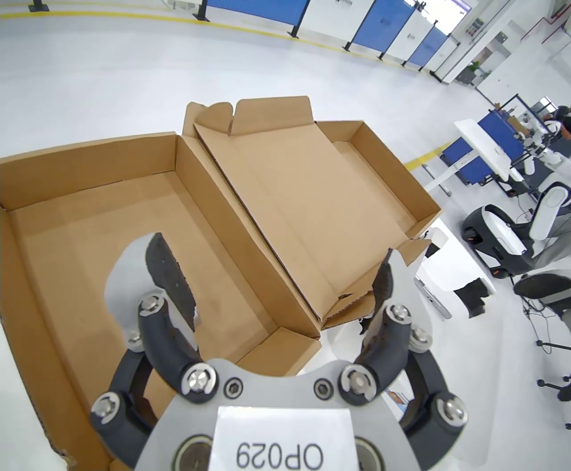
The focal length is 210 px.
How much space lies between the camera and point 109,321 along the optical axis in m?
0.21

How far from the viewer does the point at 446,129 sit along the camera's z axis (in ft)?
12.43

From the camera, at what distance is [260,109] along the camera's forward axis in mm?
357

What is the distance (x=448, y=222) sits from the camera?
2118mm

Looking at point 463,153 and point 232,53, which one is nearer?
point 232,53

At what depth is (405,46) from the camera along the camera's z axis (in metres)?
4.26

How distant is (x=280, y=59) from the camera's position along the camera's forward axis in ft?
7.75

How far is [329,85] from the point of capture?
2.56m

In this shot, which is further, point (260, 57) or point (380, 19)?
point (380, 19)

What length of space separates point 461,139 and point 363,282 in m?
3.67

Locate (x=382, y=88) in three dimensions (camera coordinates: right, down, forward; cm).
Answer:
(169.8, -245.9, 334.5)

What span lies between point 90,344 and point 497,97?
913.7 cm

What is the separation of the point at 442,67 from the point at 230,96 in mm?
7215

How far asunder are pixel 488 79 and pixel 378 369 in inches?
356.37

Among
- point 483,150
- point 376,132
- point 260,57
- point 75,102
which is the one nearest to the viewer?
point 75,102

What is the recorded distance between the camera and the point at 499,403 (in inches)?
14.98

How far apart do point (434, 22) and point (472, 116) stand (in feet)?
7.36

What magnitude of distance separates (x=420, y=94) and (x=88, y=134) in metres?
5.63

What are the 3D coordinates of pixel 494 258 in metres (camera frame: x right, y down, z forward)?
(2.036, 0.174, 1.880)

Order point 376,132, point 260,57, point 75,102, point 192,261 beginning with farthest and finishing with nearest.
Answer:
point 376,132
point 260,57
point 75,102
point 192,261

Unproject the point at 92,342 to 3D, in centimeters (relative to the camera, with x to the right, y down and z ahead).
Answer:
(-18.1, 10.0, 19.6)

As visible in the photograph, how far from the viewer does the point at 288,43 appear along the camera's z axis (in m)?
2.71

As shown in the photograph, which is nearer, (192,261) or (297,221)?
(192,261)
